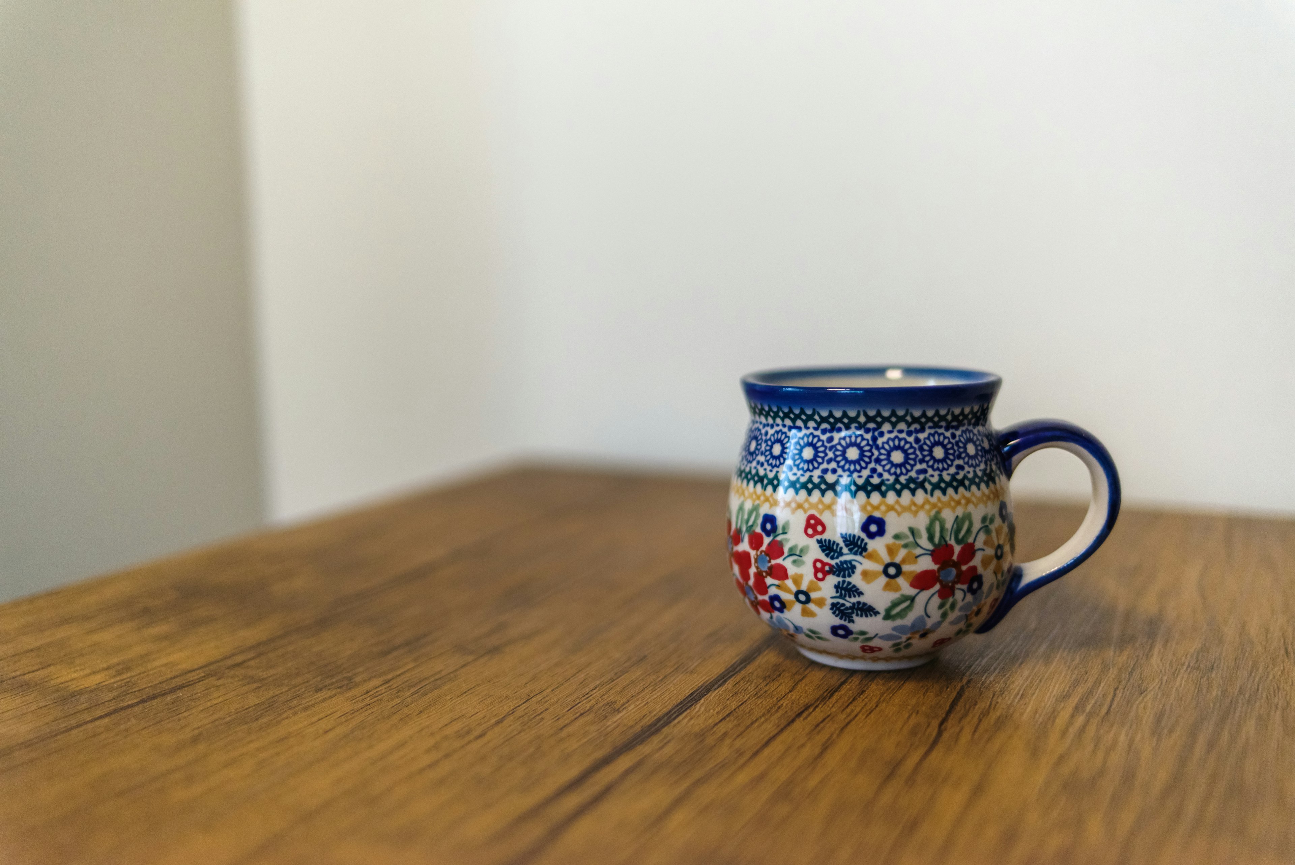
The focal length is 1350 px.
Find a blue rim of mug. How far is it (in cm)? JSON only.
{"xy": [872, 397], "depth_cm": 40.2}
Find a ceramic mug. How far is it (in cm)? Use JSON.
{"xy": [891, 511], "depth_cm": 40.0}
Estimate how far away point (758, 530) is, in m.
0.418
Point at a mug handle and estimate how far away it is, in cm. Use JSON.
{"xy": [1092, 521], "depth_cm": 42.7}
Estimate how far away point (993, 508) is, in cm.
41.2
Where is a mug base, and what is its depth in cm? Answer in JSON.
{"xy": [864, 660], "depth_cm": 42.3}
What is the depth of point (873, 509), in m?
0.401
